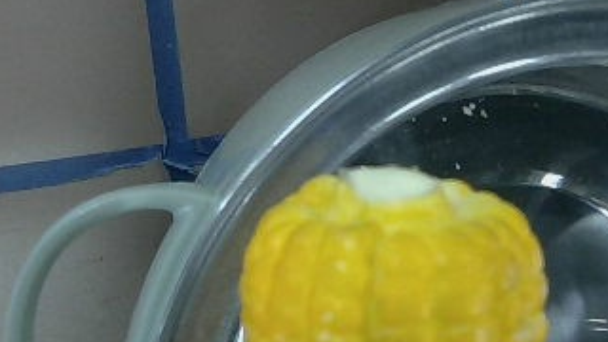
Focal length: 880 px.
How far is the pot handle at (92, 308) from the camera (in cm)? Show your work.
Real span ≈ 3.8 cm
Edges: (15, 284), (160, 329)
Span in pixels = √((160 − 15)² + (329 − 284)²) = 152 px
Depth = focal length × real span ÷ span in pixels = 880 × 3.8 ÷ 152 = 22.0 cm
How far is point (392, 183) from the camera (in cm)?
13.7
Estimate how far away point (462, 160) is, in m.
0.307
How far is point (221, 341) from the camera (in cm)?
21.4
